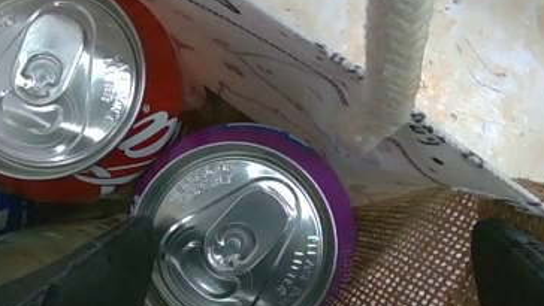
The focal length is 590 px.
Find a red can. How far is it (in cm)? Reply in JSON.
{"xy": [57, 79], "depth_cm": 14.9}
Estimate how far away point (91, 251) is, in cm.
11.7
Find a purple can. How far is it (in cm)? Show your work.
Position in the image: (247, 206)
Edge pixels: (159, 250), (353, 216)
Size in the image = sqrt((353 - 159)**2 + (250 - 216)**2) = 197 px
True size ~ 4.9 cm
Distance = focal length * true size / size in the image = 590 * 4.9 / 197 = 14.7 cm
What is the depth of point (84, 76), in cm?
15.0
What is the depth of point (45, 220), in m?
0.183
